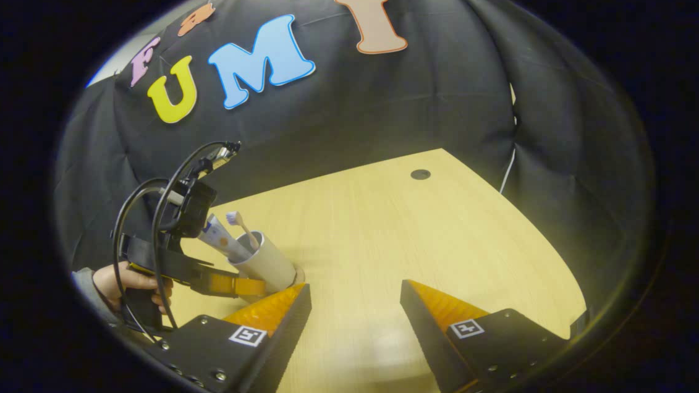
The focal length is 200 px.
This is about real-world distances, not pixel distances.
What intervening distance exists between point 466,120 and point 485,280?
0.536 meters

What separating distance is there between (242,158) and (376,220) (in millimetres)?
536

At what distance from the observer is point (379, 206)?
431 millimetres

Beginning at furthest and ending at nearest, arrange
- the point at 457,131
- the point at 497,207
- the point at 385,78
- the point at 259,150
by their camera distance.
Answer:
1. the point at 259,150
2. the point at 457,131
3. the point at 385,78
4. the point at 497,207

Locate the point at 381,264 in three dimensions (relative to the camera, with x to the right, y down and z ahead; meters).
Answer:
(0.051, 0.123, 0.296)

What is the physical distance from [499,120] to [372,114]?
1.455 ft

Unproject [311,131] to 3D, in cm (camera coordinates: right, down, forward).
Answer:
(-11.5, -22.5, 57.3)

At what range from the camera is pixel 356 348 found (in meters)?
0.179

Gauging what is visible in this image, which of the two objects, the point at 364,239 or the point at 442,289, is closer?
the point at 442,289

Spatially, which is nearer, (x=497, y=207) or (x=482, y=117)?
(x=497, y=207)

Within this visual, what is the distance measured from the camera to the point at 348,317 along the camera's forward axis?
22.3 cm

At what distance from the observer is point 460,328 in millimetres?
66

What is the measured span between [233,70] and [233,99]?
0.396 feet

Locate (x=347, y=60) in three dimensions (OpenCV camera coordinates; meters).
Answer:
(-0.005, -0.431, 0.432)

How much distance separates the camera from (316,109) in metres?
0.529

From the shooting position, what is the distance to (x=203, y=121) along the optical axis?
53.3 cm

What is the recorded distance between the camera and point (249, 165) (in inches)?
25.37

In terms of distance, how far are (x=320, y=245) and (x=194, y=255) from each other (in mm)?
404

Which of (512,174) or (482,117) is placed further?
(512,174)

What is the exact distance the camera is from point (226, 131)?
22.30 inches

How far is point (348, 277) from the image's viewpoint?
0.287 meters

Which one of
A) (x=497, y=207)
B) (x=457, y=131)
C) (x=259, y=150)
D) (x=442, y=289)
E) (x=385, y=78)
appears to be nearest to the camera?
(x=442, y=289)

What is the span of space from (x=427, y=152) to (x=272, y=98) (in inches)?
20.85
